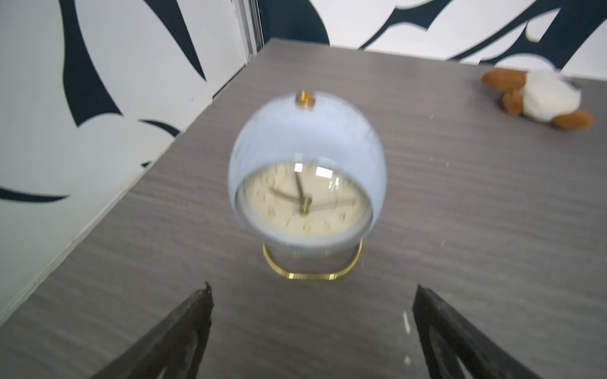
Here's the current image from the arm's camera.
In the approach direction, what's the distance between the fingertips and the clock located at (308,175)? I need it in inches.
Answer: 0.9 in.
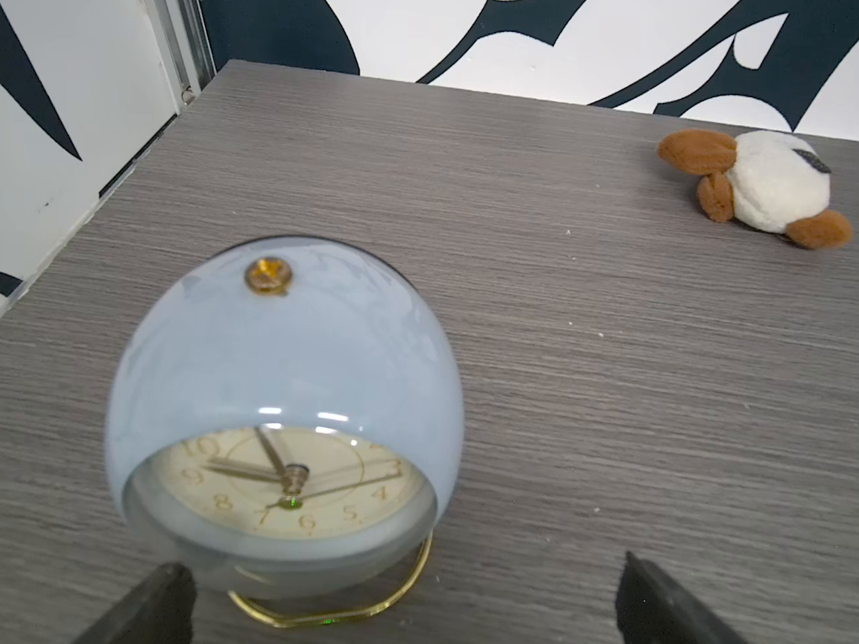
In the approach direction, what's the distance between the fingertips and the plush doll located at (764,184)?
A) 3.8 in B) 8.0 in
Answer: B
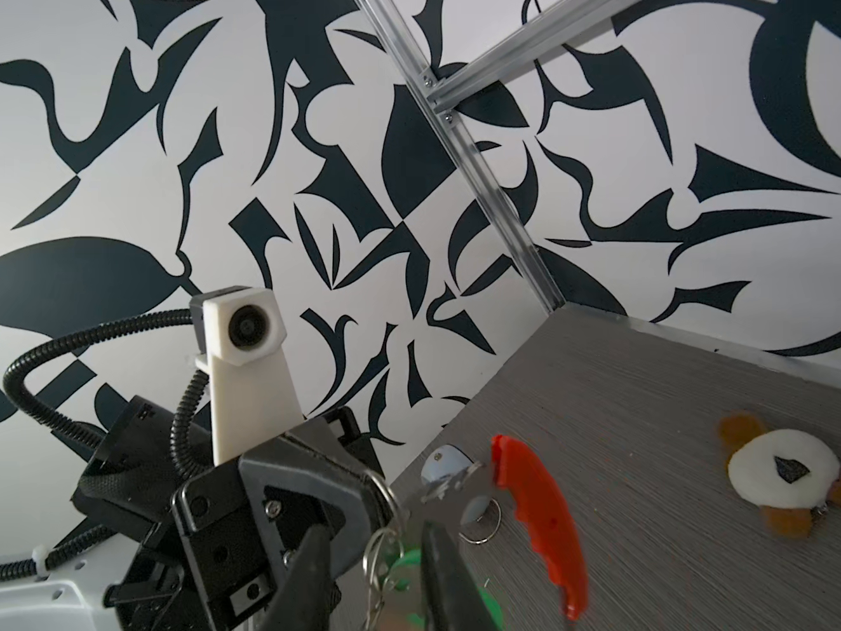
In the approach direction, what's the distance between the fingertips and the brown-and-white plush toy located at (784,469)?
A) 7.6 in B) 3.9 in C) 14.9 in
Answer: A
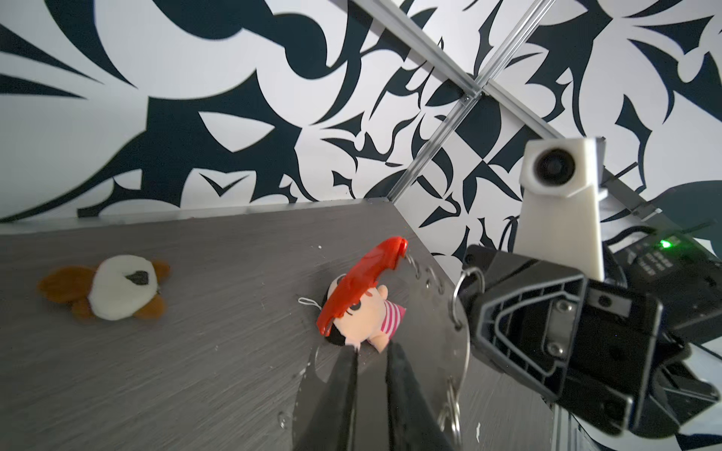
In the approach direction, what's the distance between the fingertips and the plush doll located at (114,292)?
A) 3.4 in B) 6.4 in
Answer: B
